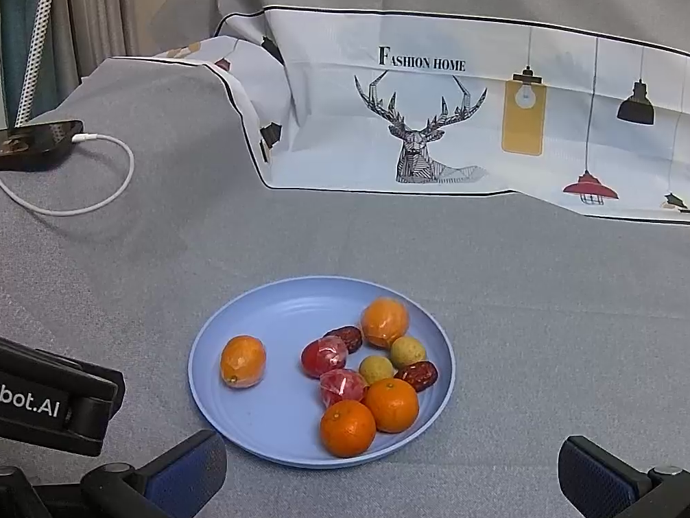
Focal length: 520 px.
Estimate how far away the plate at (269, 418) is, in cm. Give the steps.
Physical size: about 19.3 cm
Edges: (188, 372), (454, 372)
Size in pixels = 454 - 188 = 266 px
Distance from the camera = focal length * physical size / size in pixels = 520 * 19.3 / 266 = 37.7 cm
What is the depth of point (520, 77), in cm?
65.2
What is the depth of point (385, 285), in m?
0.485
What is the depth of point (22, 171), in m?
0.319
